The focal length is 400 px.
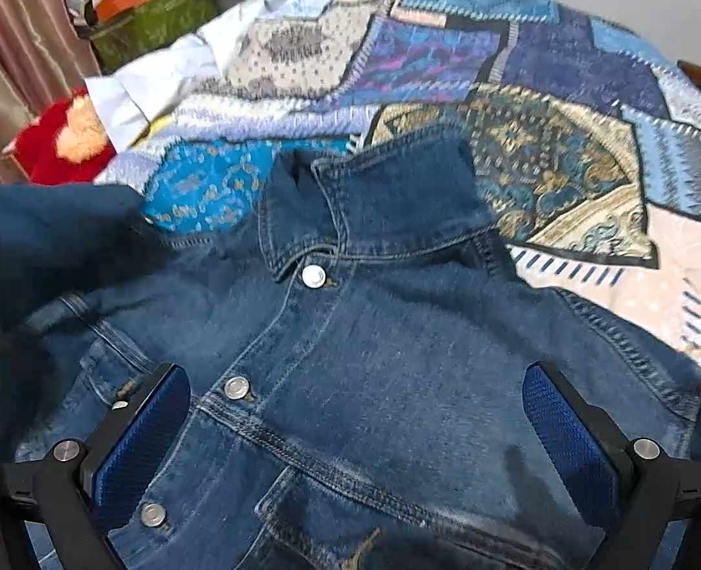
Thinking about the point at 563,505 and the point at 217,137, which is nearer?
the point at 563,505

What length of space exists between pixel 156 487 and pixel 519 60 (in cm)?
50.8

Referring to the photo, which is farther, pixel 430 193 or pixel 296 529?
pixel 430 193

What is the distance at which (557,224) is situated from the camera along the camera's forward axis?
0.806 feet

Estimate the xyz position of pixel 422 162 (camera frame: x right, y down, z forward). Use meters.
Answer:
(0.047, -0.079, 0.244)

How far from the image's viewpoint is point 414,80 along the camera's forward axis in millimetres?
372

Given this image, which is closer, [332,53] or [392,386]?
[392,386]

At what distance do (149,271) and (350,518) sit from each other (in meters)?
0.302

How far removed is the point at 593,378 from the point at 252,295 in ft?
0.823

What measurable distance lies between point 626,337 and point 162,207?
447 mm

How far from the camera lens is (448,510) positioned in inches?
6.28

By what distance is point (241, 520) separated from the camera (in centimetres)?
18.5

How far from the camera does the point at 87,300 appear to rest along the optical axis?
327mm

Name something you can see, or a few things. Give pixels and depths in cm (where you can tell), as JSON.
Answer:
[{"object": "patchwork bedspread", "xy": [576, 135], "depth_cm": 27.4}, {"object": "raised sleeve", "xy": [42, 238]}, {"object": "breast pocket", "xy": [384, 541], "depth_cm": 15.7}, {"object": "blue denim jacket", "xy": [389, 362], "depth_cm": 22.8}]

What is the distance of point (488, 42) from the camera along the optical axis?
451mm

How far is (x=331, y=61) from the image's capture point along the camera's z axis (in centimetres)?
49.1

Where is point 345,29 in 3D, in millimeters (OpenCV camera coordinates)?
(-9, -387, 512)

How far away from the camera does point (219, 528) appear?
183 millimetres
